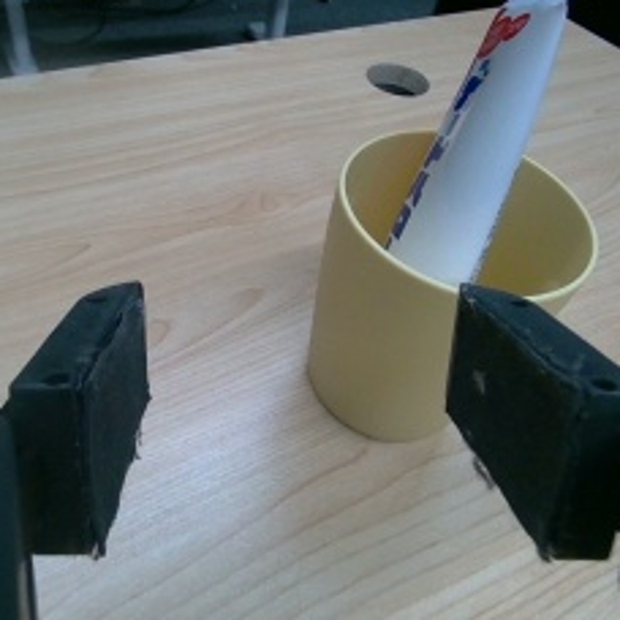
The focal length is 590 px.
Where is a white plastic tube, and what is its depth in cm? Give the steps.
Position in the image: (447, 218)
Endpoints: (449, 110), (525, 140)
Size in the image = sqrt((525 - 449)^2 + (140 - 110)^2) = 82 px
Real size ≈ 2.7 cm
Depth = focal length * real size / size in the image = 590 * 2.7 / 82 = 19.4 cm
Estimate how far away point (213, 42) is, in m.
1.83
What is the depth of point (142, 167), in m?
0.35
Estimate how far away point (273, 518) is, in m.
0.22
